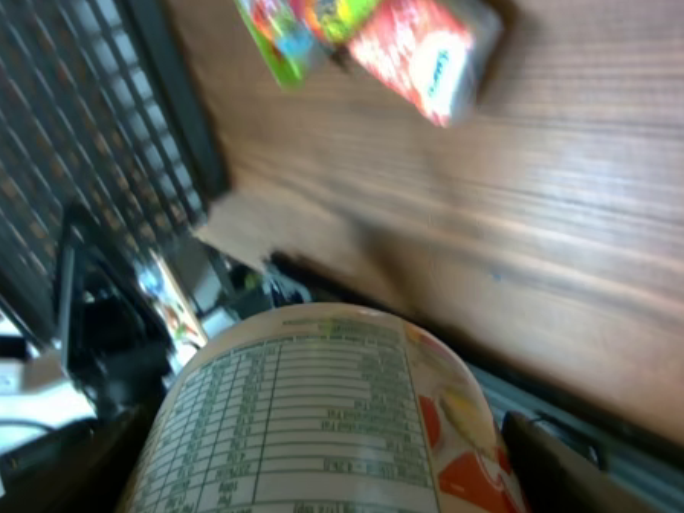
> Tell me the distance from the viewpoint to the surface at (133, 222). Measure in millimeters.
518 mm
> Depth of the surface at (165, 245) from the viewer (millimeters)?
552 mm
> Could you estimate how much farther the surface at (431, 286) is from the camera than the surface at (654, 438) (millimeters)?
92 mm
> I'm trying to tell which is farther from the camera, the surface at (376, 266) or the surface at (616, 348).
the surface at (376, 266)
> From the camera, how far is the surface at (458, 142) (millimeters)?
289 mm
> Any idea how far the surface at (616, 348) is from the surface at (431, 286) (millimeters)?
142 mm
